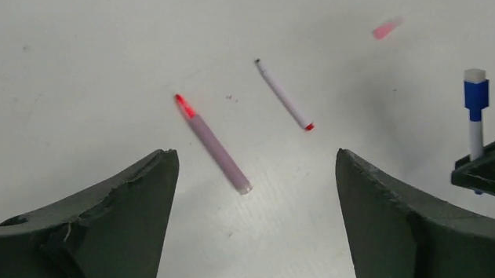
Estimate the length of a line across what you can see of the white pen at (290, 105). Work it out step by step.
Physical size ≈ 8.5 cm
Endpoints: (255, 62), (310, 129)
Size in the image = √((310 − 255)² + (129 − 62)²) = 87 px
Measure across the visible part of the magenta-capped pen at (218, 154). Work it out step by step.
Physical size ≈ 10.5 cm
Endpoints: (175, 95), (247, 192)
Size in the image = √((247 − 175)² + (192 − 95)²) = 121 px
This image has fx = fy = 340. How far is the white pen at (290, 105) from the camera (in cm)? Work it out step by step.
Distance from the camera = focal length × physical size ÷ size in the image = 340 × 8.5 ÷ 87 = 33.2 cm
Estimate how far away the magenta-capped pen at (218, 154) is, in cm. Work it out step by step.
Distance from the camera = focal length × physical size ÷ size in the image = 340 × 10.5 ÷ 121 = 29.5 cm
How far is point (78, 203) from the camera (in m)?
0.084
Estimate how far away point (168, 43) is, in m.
0.317
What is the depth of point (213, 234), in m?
0.283
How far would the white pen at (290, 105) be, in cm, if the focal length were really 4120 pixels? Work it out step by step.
Distance from the camera = focal length × physical size ÷ size in the image = 4120 × 8.5 ÷ 87 = 402.5 cm
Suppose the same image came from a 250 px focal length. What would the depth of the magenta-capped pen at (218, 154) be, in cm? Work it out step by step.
Distance from the camera = focal length × physical size ÷ size in the image = 250 × 10.5 ÷ 121 = 21.7 cm
